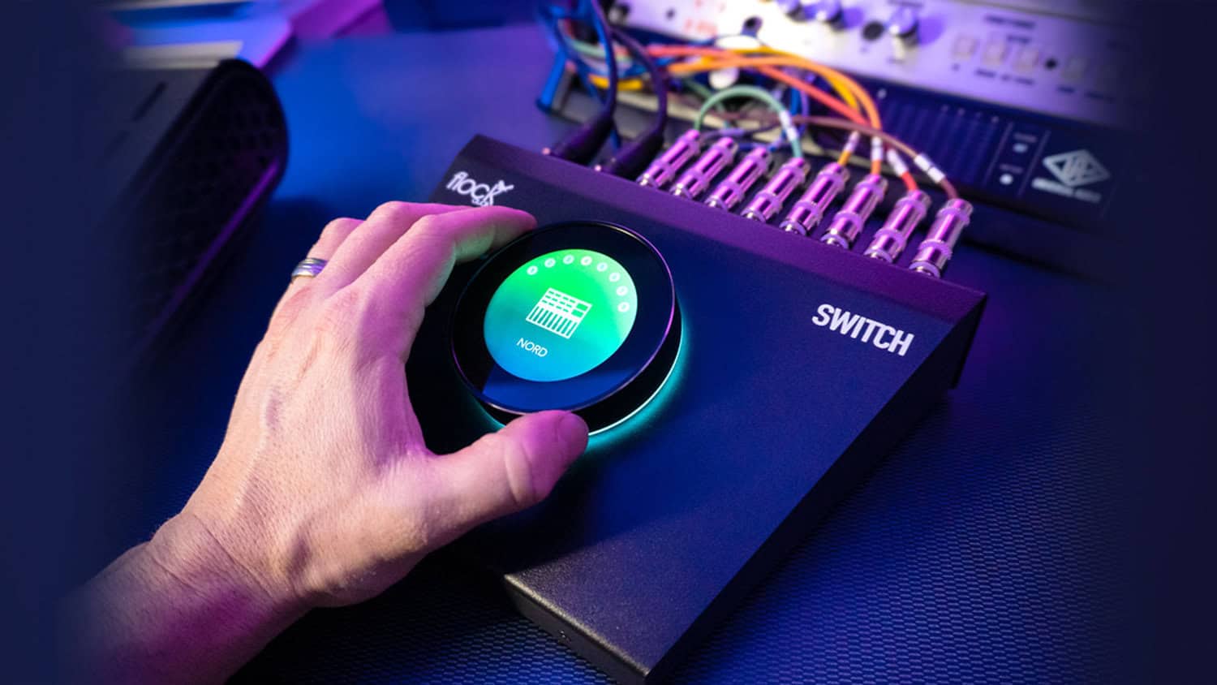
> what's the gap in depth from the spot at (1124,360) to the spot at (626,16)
~0.16 m
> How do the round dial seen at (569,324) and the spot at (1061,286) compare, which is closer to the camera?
the round dial seen at (569,324)
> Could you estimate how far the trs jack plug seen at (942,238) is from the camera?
~0.42 m
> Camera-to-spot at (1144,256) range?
~0.47 m
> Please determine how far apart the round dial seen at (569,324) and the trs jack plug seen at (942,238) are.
~0.14 m
